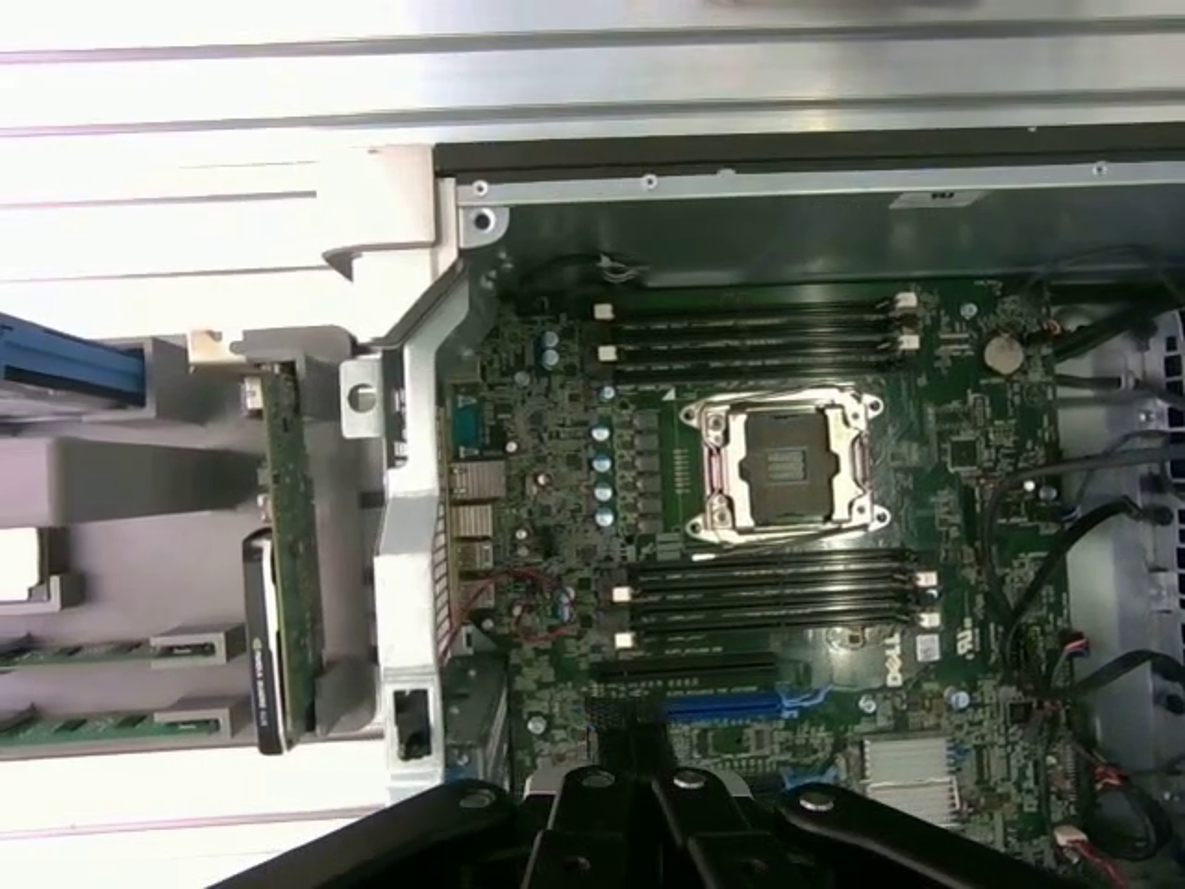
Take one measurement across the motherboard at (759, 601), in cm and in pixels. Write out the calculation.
Real size ≈ 25.1 cm
Endpoints: (754, 287), (763, 793)
Size in pixels = √((763 - 754)² + (793 - 287)²) = 506 px
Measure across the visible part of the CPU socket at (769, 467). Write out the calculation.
Real size ≈ 8.2 cm
Endpoints: (704, 472), (868, 461)
Size in pixels = √((868 - 704)² + (472 - 461)²) = 164 px
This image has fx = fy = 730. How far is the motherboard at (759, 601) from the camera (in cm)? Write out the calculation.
Distance from the camera = focal length · real size / size in pixels = 730 · 25.1 / 506 = 36.2 cm
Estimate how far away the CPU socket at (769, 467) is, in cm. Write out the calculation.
Distance from the camera = focal length · real size / size in pixels = 730 · 8.2 / 164 = 36.5 cm
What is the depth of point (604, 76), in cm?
38.5
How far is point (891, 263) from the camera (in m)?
0.340
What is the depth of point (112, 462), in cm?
26.3
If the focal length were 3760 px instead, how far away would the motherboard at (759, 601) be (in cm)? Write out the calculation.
Distance from the camera = focal length · real size / size in pixels = 3760 · 25.1 / 506 = 186.5 cm
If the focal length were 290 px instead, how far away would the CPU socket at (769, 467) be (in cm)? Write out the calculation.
Distance from the camera = focal length · real size / size in pixels = 290 · 8.2 / 164 = 14.5 cm
